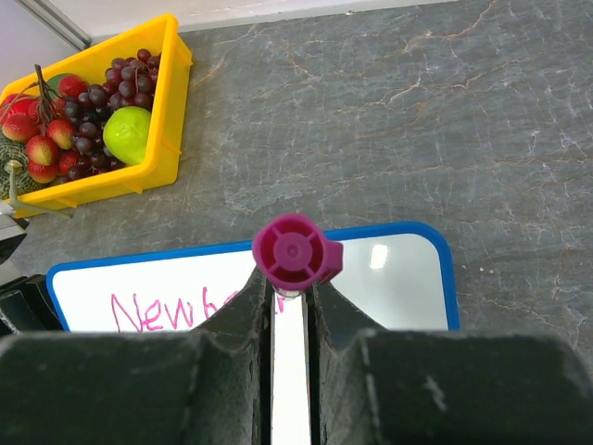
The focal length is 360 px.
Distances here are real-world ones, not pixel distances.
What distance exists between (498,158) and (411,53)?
0.156 meters

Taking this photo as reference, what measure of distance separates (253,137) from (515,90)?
27.9cm

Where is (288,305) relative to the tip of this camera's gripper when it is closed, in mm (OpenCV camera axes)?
(-2, 33, 74)

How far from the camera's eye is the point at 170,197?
1.521 ft

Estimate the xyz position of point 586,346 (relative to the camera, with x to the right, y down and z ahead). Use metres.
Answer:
(0.208, 0.088, 0.256)

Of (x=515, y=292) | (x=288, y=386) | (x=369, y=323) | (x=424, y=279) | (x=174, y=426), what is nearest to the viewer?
(x=174, y=426)

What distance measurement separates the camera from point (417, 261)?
190 mm

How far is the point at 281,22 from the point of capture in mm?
490

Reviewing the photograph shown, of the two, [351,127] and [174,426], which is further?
[351,127]

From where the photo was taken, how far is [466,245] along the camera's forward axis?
1.012 feet

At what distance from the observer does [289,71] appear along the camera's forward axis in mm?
454

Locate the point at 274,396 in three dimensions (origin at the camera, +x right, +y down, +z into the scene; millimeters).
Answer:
(-14, 118, 245)

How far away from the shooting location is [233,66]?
499mm

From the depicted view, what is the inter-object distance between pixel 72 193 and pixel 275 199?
0.886ft

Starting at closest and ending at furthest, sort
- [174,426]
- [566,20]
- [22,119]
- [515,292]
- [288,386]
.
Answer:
[174,426] → [288,386] → [515,292] → [566,20] → [22,119]

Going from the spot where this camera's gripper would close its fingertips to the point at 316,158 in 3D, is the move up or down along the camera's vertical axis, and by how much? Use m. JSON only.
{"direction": "up", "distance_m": 0.089}

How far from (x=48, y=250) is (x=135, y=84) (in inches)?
10.86

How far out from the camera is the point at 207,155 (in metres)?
0.462

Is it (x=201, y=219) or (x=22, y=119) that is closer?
(x=201, y=219)

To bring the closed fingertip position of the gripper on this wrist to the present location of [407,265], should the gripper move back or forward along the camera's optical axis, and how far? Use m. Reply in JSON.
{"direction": "forward", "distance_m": 0.043}

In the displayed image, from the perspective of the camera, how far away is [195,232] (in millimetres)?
430

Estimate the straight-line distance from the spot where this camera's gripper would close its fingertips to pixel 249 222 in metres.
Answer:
0.259

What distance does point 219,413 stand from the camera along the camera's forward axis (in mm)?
49

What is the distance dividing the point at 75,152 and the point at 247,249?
0.427 m

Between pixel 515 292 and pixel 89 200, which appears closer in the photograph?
pixel 515 292

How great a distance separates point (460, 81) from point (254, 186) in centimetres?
24.2

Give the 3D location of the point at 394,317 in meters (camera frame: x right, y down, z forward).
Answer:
(0.056, 0.053, 0.203)
